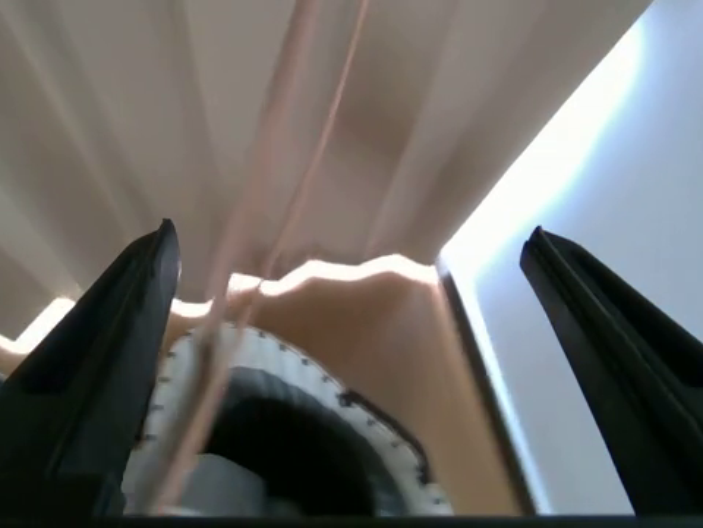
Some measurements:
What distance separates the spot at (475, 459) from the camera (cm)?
The spot at (475, 459) lies at roughly 104.4 cm from the camera.

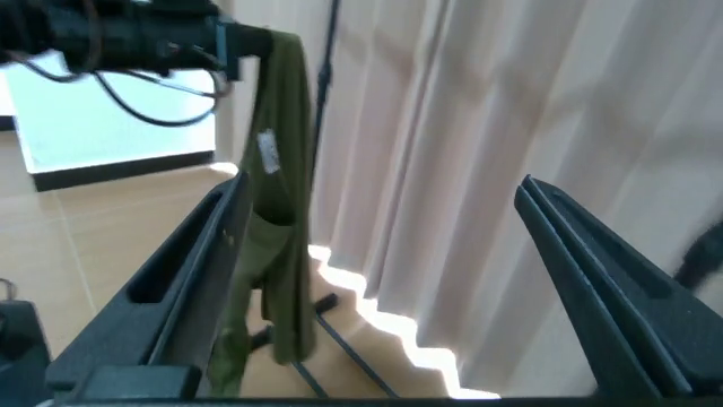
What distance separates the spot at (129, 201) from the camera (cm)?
The spot at (129, 201) lies at roughly 154.1 cm from the camera.

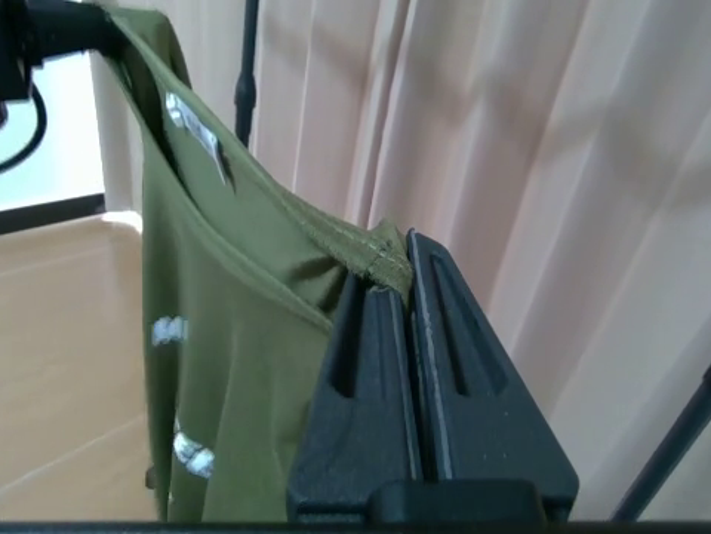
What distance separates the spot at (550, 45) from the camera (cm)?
The spot at (550, 45) lies at roughly 64.1 cm from the camera.

